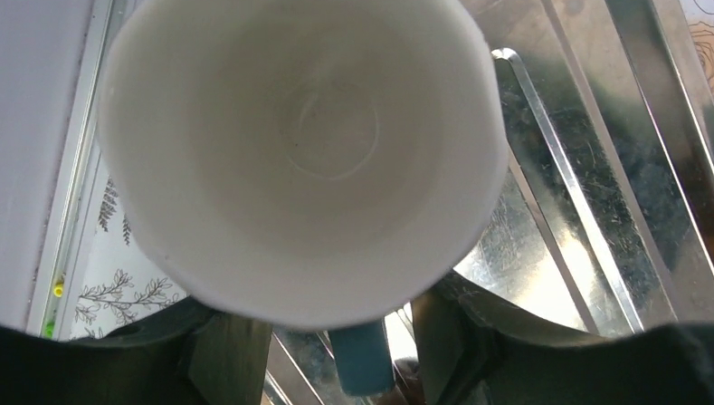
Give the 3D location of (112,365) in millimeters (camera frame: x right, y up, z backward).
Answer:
(-30, -20, -46)

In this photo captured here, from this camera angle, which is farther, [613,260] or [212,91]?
[613,260]

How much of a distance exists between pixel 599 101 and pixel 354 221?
0.155 metres

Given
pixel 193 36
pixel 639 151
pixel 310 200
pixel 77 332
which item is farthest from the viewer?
pixel 77 332

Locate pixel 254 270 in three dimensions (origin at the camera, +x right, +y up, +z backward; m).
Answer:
(-0.023, -0.015, -0.088)

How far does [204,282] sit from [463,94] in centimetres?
6.6

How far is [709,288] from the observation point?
0.205m

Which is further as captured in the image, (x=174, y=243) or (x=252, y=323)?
(x=252, y=323)

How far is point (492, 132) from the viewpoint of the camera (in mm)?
78

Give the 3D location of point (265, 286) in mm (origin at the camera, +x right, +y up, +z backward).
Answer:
(-21, -19, -86)

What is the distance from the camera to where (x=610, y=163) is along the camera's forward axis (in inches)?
7.55

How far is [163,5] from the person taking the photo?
2.89 inches

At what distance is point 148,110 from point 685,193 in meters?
0.237

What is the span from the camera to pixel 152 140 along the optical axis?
0.081 metres

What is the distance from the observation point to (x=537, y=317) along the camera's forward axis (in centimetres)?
8.3

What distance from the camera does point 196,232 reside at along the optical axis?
8.4 cm

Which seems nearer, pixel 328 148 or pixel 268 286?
pixel 268 286

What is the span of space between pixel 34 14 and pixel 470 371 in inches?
8.94

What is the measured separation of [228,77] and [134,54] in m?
0.020

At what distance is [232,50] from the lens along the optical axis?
8.7cm

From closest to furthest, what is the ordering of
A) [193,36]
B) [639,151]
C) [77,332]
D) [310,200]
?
[193,36] → [310,200] → [639,151] → [77,332]

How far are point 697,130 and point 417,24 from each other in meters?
0.188

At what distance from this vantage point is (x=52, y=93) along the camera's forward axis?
7.68 inches
